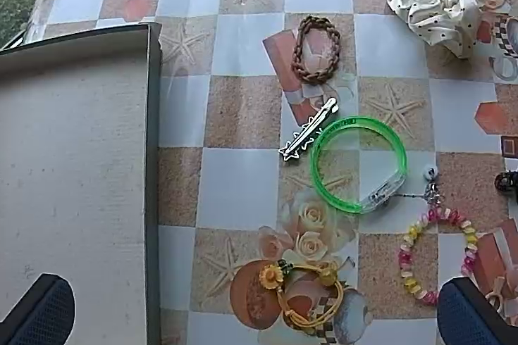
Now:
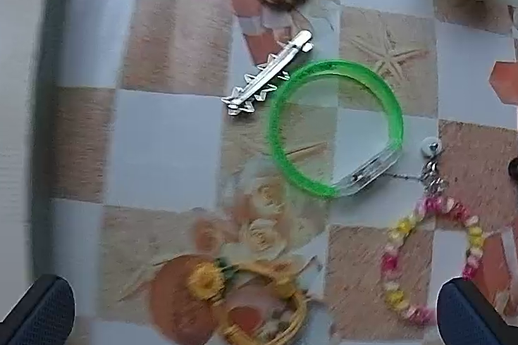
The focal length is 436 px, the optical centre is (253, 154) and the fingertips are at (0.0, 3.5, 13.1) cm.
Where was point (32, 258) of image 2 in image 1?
[146, 270]
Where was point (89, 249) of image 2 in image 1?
[186, 260]
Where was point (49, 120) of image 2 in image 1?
[155, 172]
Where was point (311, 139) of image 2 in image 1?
[341, 174]
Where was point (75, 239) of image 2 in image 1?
[176, 253]
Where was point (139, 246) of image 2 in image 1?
[222, 256]
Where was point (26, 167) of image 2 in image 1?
[143, 201]
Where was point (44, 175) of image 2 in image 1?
[153, 210]
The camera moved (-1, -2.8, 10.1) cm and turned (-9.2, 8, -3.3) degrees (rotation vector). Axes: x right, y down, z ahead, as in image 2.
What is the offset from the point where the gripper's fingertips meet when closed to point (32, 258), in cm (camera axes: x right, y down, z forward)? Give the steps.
Same point in image 1: (146, 270)
Lens distortion: too large to triangulate
Depth ~ 19.4 cm
Right of the camera ~ -11.1 cm
Down from the camera ~ 5.2 cm
Offset = (right, down, depth) - fingertips = (-11.1, 5.2, 19.4) - (0.0, 3.5, 13.1) = (-11.1, 1.7, 6.3) cm
Would the fingertips close on that exact spot? no
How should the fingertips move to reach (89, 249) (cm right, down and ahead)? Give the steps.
Same point in image 1: (186, 260)
Lens distortion: significant, but it mostly cancels in the depth
Corrected for the turn = (186, 260) rotated by (9.2, -8, 3.3) degrees = (120, 184)
Parallax in y = 184 - 249 = -65 px
Pixels from centre = 184 - 154 = 30 px
Depth = (focal length * move down - pixels from centre * move ahead) / parallax = (436 * (-2.8) - 30 * 10.1) / (-65) = (-1220.8 - 303) / (-65) = -1523.8 / (-65) = 23.4 cm
Right of the camera ~ -9.5 cm
Down from the camera ~ 5.5 cm
Offset = (right, down, depth) - fingertips = (-9.5, 5.5, 23.4) - (0.0, 3.5, 13.1) = (-9.5, 2.0, 10.3) cm
Would the fingertips close on that exact spot? no
